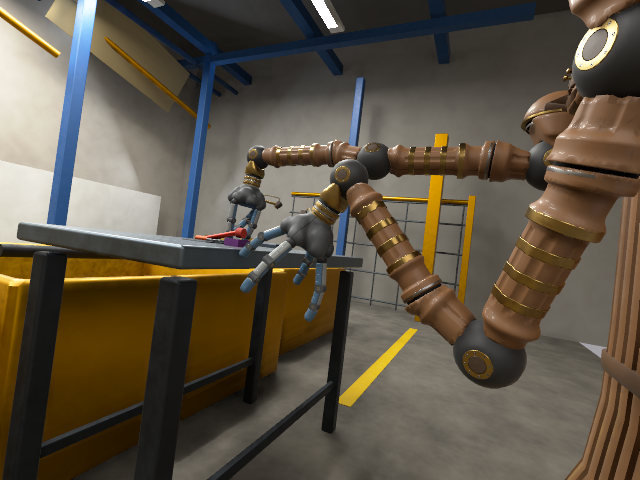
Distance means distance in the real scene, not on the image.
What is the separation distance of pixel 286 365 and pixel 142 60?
601.4 cm

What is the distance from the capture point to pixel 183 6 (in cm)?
624.9

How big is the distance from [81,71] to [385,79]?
4.846 m

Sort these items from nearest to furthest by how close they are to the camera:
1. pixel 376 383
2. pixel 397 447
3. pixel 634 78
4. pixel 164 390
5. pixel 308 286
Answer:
pixel 634 78, pixel 164 390, pixel 397 447, pixel 376 383, pixel 308 286

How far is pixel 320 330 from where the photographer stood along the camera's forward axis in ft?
11.307

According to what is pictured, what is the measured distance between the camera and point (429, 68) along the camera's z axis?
19.871 feet

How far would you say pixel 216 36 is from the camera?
7.066 m

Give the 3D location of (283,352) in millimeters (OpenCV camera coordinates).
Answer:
(-299, 921, 2785)

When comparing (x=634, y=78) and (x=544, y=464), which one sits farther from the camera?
(x=544, y=464)

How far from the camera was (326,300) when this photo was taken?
3.511 meters

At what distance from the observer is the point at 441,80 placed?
5.956 m

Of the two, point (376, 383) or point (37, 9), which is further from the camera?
point (37, 9)

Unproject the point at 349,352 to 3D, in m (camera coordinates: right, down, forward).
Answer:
(0.265, 1.011, 3.057)

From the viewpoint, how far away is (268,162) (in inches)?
45.12

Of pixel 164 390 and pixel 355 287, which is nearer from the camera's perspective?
pixel 164 390

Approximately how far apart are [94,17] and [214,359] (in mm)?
5312

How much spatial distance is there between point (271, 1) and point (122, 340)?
6.380m

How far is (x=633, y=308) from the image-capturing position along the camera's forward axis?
574 millimetres

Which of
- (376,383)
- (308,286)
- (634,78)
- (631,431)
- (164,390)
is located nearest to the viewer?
(634,78)

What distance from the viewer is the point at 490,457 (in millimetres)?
1634

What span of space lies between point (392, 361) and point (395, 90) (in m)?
5.125

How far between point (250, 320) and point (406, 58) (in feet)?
19.715

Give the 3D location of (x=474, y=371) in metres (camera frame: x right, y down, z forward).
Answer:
(0.243, 0.206, 0.534)
